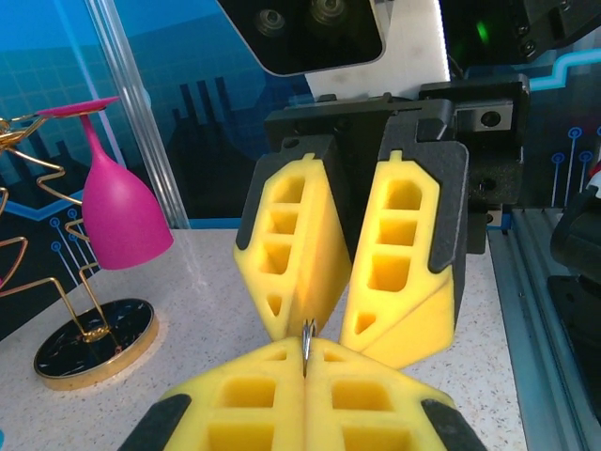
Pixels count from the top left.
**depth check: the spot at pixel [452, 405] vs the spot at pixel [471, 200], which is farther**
The spot at pixel [471, 200] is deeper.

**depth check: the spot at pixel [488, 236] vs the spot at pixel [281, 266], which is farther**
The spot at pixel [488, 236] is deeper.

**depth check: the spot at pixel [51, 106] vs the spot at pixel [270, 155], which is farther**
The spot at pixel [51, 106] is deeper.

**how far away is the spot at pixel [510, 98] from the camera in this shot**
Somewhere near 4.6 inches.

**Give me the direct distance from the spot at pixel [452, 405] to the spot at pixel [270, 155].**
They're about 3.7 inches apart.

